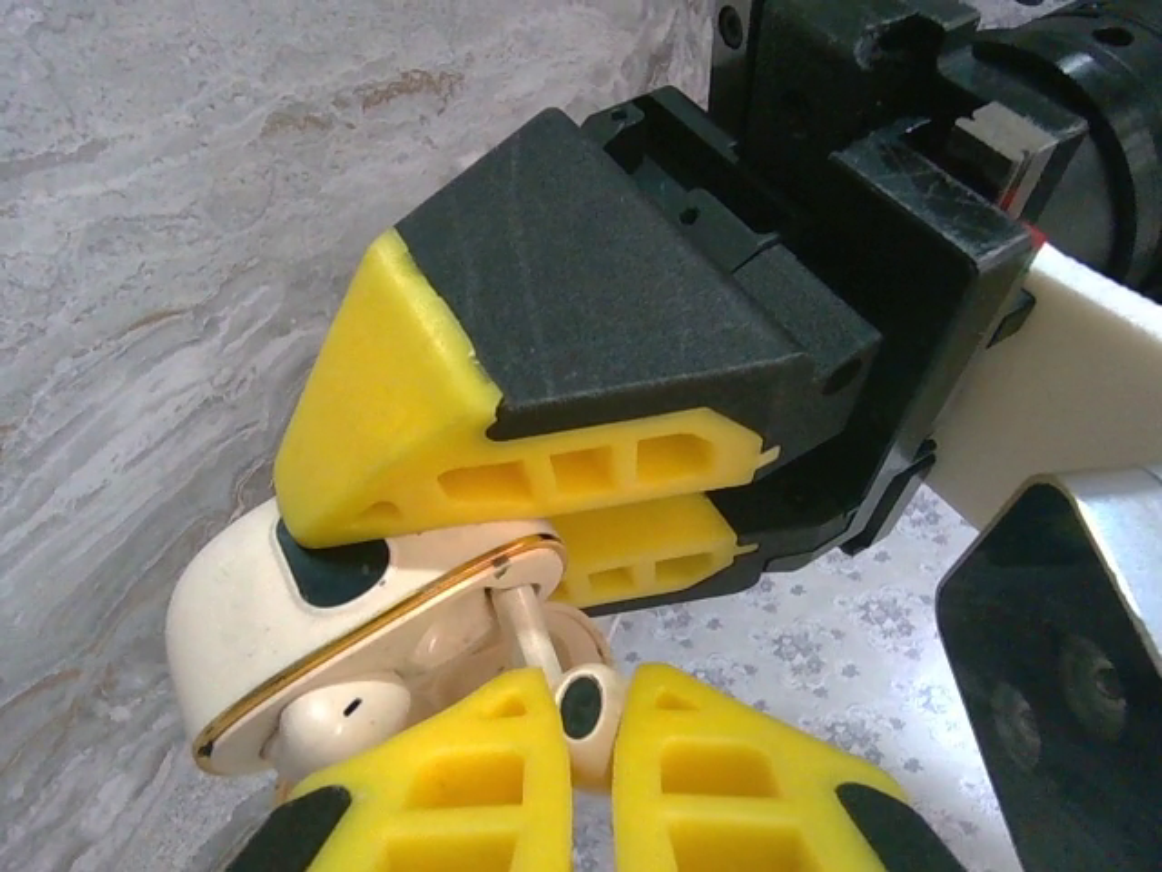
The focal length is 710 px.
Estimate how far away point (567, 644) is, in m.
0.11
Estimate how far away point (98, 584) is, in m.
0.25
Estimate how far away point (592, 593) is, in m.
0.12
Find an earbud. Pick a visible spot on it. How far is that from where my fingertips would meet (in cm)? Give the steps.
Where the fingertips would meet: pixel (591, 705), depth ≈ 9.3 cm
Earbud: pixel (336, 722), depth ≈ 8.5 cm
Ahead = object depth − fingertip depth = 8.5 − 9.3 = -0.8 cm
Right of the fingertips ≈ -3.1 cm
Down from the fingertips ≈ -0.1 cm
Distance = √(ahead² + right² + down²) = √((-0.8)² + (-3.1)² + (-0.1)²) = 3.2 cm
